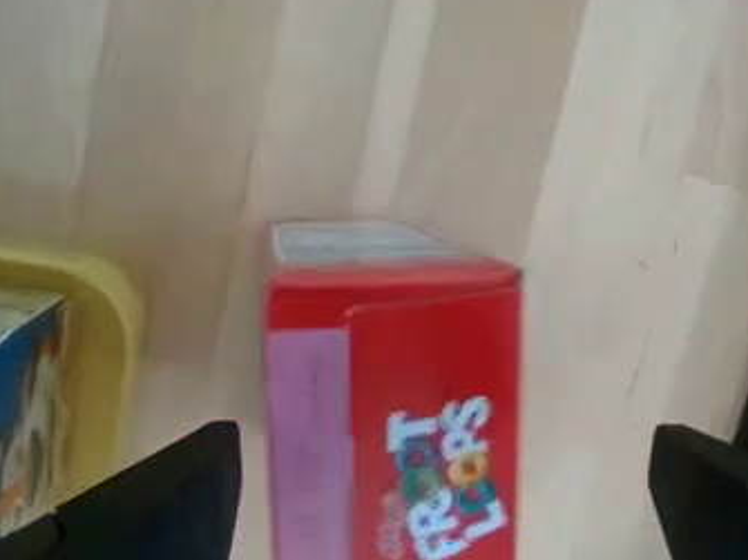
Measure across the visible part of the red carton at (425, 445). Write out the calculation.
Real size ≈ 4.1 cm
Edges: (271, 445), (516, 445)
Size in the image = 516 − 271 = 245 px
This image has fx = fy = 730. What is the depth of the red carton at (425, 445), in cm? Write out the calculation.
Distance = focal length × real size ÷ size in the image = 730 × 4.1 ÷ 245 = 12.2 cm
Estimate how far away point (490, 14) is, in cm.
22.3
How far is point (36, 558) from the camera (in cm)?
6.4
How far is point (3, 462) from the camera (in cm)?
16.2
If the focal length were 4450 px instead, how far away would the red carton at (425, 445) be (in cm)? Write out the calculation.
Distance = focal length × real size ÷ size in the image = 4450 × 4.1 ÷ 245 = 74.5 cm
